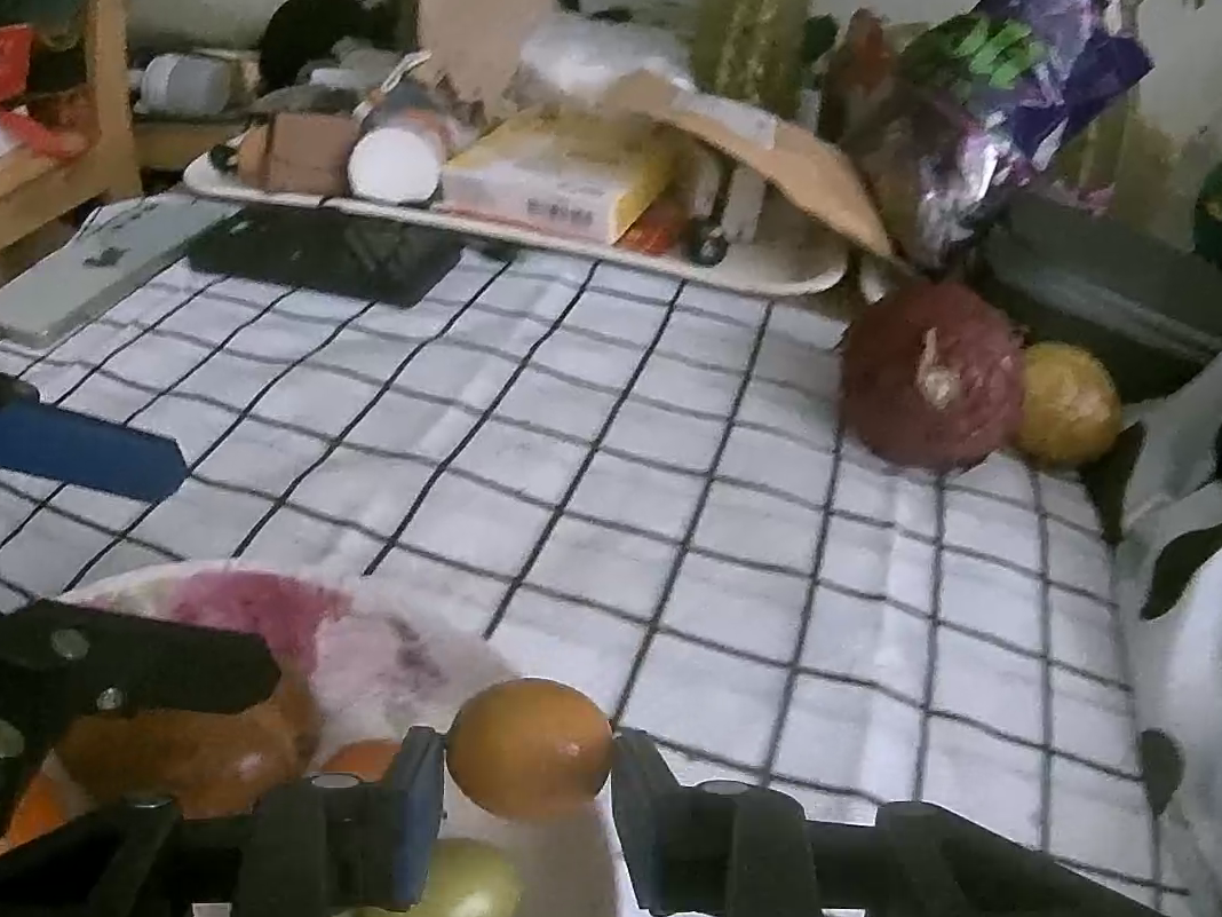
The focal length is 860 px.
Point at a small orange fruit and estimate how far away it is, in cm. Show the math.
Position in the image: (534, 745)
Opposite edges: (529, 679), (529, 820)
Apparent size = 820 - 679 = 141 px
Physical size ≈ 2.4 cm
Distance = focal length * physical size / apparent size = 860 * 2.4 / 141 = 14.6 cm
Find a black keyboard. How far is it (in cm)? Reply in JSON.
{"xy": [328, 260], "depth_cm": 42.4}
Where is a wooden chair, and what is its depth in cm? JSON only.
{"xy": [15, 200], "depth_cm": 70.5}
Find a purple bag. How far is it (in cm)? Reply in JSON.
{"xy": [997, 88], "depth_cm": 35.7}
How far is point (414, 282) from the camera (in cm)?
41.5
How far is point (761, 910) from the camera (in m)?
0.068
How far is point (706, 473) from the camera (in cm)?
32.3
